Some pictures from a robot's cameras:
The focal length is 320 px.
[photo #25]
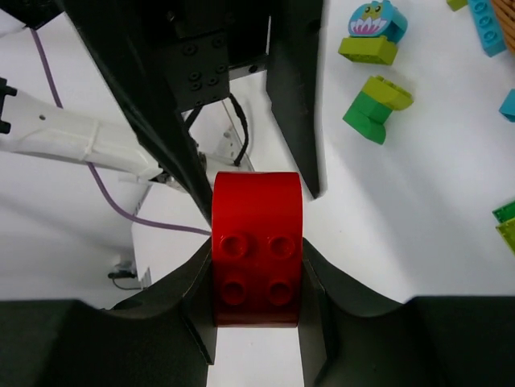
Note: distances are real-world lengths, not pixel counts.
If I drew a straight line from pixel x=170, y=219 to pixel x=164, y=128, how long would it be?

~73.6 cm.

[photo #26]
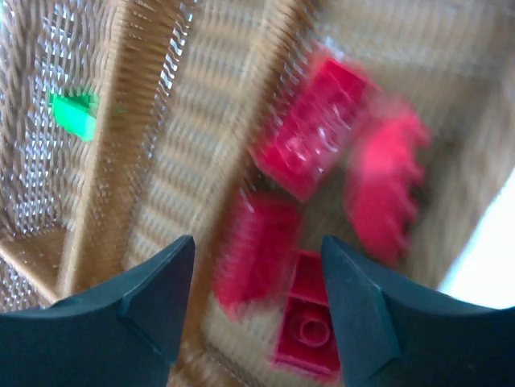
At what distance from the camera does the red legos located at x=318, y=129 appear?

~15.0 cm.

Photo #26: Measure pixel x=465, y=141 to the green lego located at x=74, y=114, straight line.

~23.5 cm.

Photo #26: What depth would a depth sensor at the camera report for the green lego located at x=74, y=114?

~21.4 cm.

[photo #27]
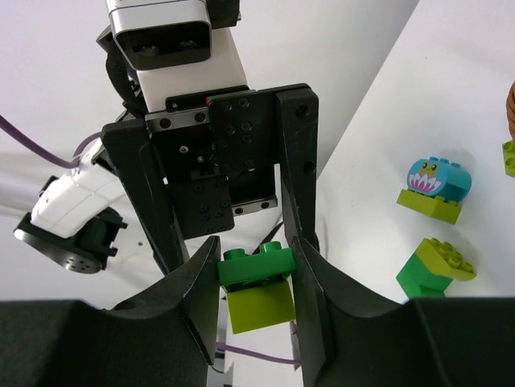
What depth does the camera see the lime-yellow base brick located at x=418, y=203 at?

~34.8 cm.

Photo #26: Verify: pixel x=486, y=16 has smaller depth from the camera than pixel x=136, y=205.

Yes.

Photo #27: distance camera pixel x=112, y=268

~46.6 cm.

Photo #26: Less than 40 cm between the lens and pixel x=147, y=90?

Yes.

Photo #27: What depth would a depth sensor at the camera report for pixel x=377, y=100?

~56.0 cm.

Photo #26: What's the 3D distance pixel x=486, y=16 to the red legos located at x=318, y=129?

~8.8 cm.

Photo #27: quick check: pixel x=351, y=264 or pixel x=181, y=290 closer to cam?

Pixel x=181, y=290.

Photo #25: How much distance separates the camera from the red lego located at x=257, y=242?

~10.8 cm.

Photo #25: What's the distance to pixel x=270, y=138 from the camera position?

~54.1 cm.

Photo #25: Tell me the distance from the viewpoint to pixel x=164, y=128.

~12.8 cm.

